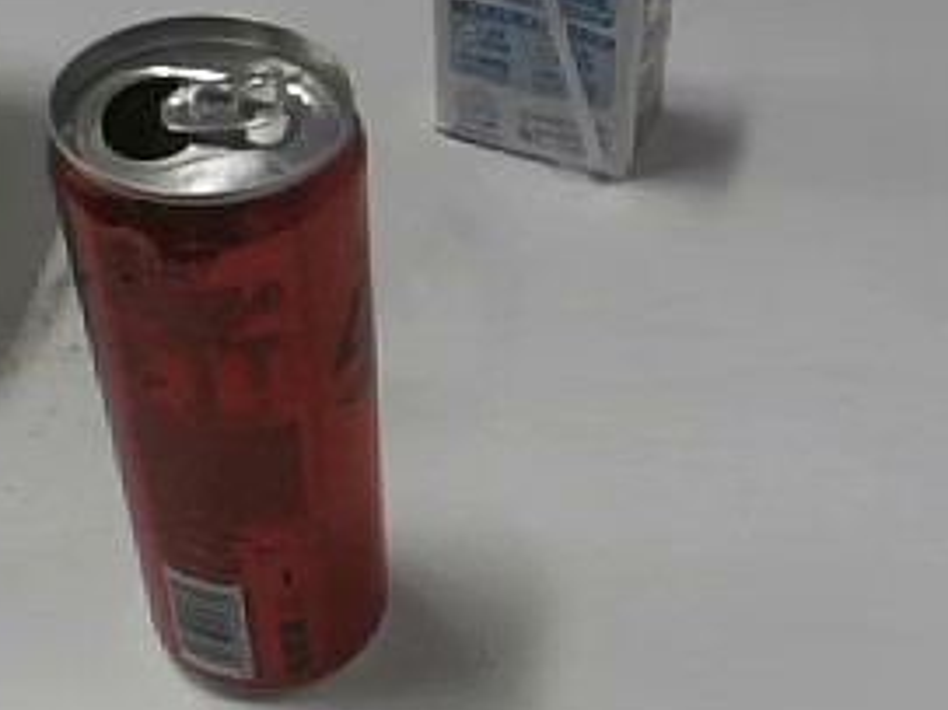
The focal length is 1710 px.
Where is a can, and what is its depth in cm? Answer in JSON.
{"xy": [204, 138], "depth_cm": 29.1}
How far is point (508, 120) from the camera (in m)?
0.51
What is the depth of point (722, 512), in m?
0.43
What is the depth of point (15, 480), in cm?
42.5
